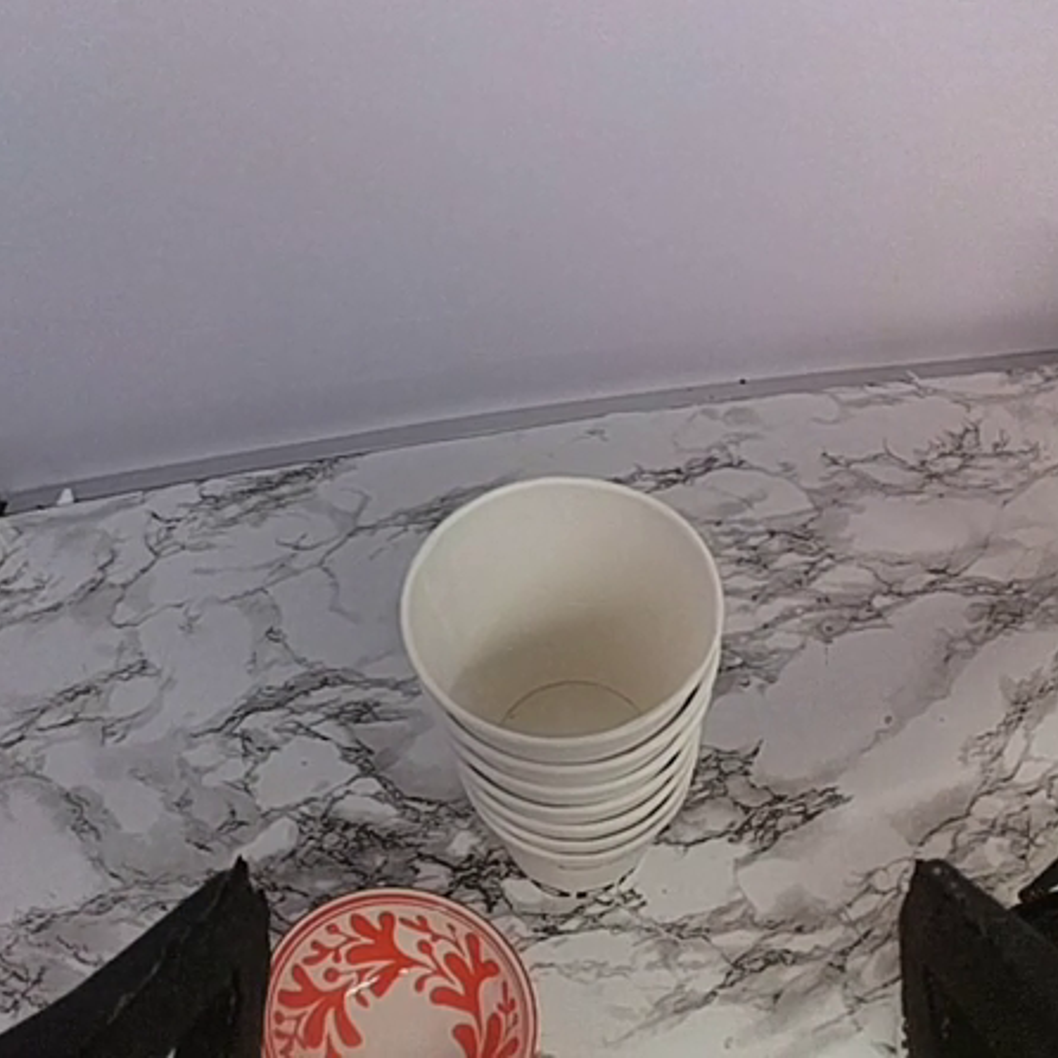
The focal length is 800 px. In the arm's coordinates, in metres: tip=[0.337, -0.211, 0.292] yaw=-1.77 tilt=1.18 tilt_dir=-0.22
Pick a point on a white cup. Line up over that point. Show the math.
White cup: at (563, 601)
Going straight down, the gripper lands: below the picture
Gap right in the picture ≈ -0.003 m
Gap up in the picture ≈ 0.139 m
Picture right, in the arm's axes = (cos(yaw), sin(yaw)) = (cos(-1.77), sin(-1.77)) = (-0.198, -0.980)
Picture up, in the arm's axes = (-sin(yaw), cos(yaw)) = (0.980, -0.198)
Move = gap right × picture right + gap up × picture up = -0.003 × (-0.198, -0.980) + 0.139 × (0.980, -0.198) = (0.137, -0.025) m
Goal = tip + move = (0.337, -0.211) + (0.137, -0.025) = (0.474, -0.236) m
Distance to move = √(0.137² + (-0.025)²) = 0.139 m
Already lined up (within 0.02 m)? 0.139 ≥ 0.02, so no
